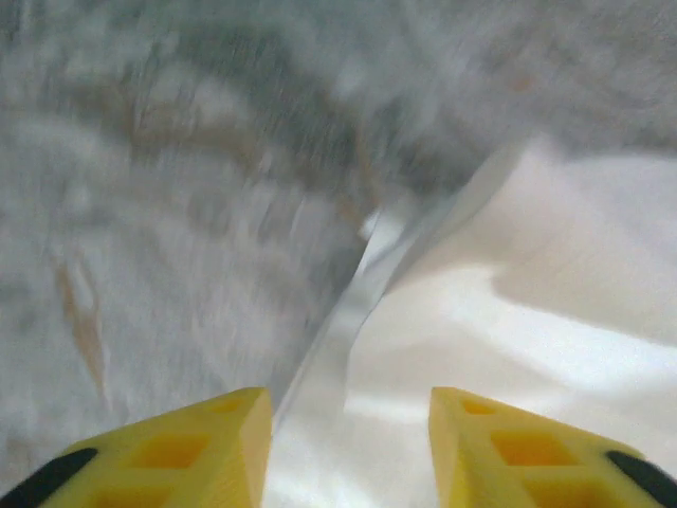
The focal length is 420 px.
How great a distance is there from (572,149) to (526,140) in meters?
0.018

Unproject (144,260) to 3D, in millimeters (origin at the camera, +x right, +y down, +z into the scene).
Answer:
(-76, 2, 158)

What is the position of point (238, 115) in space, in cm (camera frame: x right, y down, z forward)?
(-4.1, -5.4, 16.1)

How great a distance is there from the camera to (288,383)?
155mm

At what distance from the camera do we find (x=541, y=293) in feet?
0.509

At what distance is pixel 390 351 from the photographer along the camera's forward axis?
155 mm

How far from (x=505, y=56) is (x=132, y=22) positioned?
0.148 metres

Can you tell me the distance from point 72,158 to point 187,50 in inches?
2.43

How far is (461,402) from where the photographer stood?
81 mm

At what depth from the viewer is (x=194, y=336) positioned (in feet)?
0.512

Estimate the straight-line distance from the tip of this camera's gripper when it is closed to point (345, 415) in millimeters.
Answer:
66

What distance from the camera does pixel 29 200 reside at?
0.523ft

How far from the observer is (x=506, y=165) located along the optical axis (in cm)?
15.8

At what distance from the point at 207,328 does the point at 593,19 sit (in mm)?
192

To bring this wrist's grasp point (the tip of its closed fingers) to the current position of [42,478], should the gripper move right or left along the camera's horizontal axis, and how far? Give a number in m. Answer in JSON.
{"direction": "left", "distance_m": 0.043}

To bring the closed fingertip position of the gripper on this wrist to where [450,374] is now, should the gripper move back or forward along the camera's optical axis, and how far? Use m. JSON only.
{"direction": "forward", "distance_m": 0.061}

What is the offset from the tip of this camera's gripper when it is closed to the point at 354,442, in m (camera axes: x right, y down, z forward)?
(0.003, 0.035, 0.061)

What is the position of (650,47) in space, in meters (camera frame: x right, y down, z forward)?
(0.120, -0.081, 0.161)

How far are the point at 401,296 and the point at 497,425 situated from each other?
0.084 meters

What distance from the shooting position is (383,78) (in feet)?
0.528

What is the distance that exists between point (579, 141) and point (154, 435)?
0.169 m

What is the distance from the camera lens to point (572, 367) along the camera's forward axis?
154 mm
